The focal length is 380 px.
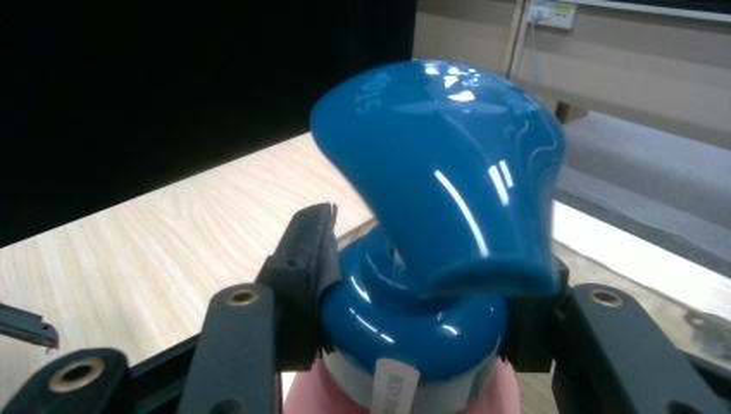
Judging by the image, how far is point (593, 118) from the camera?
2.216 metres

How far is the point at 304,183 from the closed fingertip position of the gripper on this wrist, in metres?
0.397

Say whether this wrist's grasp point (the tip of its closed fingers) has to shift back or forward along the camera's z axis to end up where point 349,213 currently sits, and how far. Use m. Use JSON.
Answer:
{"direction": "forward", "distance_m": 0.335}

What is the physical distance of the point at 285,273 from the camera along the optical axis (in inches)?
2.77

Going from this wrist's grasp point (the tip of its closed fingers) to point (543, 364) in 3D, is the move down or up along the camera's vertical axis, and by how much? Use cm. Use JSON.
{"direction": "down", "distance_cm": 2.5}

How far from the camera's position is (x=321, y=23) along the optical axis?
1.259 metres

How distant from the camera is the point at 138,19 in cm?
86.1

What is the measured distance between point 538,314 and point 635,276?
0.378 m

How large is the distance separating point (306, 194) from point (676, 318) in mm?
397

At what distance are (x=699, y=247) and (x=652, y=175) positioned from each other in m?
0.494

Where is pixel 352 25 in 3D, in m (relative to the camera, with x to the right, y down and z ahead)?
(-0.045, -0.666, 1.369)

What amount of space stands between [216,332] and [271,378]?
0.014 metres

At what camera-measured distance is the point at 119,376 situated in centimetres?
5.3

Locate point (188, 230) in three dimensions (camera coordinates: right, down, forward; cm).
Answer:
(-20.1, 2.7, 42.6)

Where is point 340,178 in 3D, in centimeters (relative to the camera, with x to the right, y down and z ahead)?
(-3.3, -3.8, 50.7)

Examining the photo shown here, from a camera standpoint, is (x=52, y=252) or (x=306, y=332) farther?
(x=52, y=252)

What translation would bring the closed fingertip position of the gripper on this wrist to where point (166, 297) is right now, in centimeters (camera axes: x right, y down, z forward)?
(-19.5, 7.9, 23.8)

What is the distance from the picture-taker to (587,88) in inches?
57.70

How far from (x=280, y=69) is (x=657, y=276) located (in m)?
1.123

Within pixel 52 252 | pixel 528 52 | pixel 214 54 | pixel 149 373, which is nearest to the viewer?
pixel 149 373

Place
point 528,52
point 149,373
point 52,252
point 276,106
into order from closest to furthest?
1. point 149,373
2. point 52,252
3. point 276,106
4. point 528,52

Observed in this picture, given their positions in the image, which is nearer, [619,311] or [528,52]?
[619,311]

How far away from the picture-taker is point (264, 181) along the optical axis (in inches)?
19.70

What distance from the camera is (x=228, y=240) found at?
0.412 meters

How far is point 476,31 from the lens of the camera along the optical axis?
1.684 m

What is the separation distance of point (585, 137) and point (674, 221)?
70.6cm
